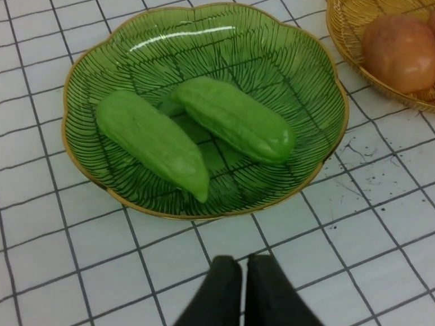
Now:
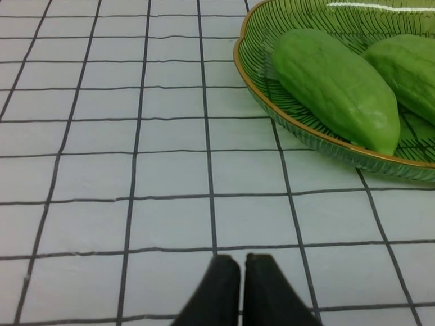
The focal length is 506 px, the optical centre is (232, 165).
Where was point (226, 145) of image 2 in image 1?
[79, 217]
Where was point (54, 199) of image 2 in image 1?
out of view
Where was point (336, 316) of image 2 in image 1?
out of view
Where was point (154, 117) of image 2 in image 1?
[11, 204]
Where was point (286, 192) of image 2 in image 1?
[136, 248]
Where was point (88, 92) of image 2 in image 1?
out of view
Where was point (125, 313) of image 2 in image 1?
out of view
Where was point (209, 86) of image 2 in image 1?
[51, 153]
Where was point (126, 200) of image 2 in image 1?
[11, 297]
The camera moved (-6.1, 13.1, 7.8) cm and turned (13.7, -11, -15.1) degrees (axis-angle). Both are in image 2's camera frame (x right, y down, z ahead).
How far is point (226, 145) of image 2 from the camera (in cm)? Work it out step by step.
In image 1: (79, 217)
Lens distortion: small
Corrected for the turn = (79, 217) rotated by (-13.7, 11, 15.1) degrees = (151, 309)
Shift in y = 309 - 145 = 164 px
Pixels from centre = 309 - 165 = 144 px
Depth = (focal length * move down - pixels from centre * move ahead) / shift = (506 * 13.1 - 144 * 7.8) / 164 = (6628.6 - 1123.2) / 164 = 5505.4 / 164 = 33.6 cm
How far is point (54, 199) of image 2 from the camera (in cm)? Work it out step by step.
In image 1: out of view, so can't triangulate
Depth: about 29.9 cm
